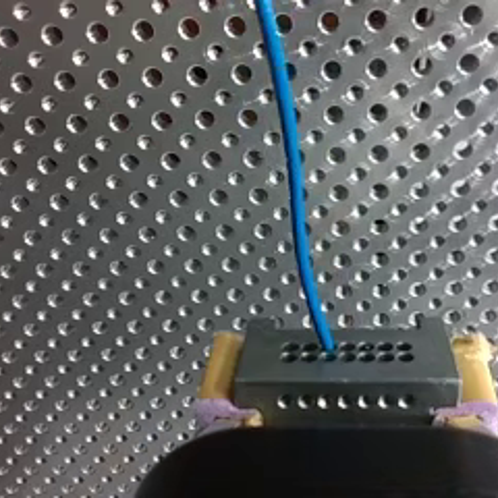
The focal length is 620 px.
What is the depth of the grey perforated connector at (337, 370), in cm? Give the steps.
Real size: about 4.2 cm
Endpoints: (231, 370), (457, 370)
Apparent size = 457 - 231 = 226 px
Depth = focal length * real size / apparent size = 620 * 4.2 / 226 = 11.5 cm
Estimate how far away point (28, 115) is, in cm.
29.0
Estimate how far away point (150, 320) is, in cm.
35.3
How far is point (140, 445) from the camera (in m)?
0.413
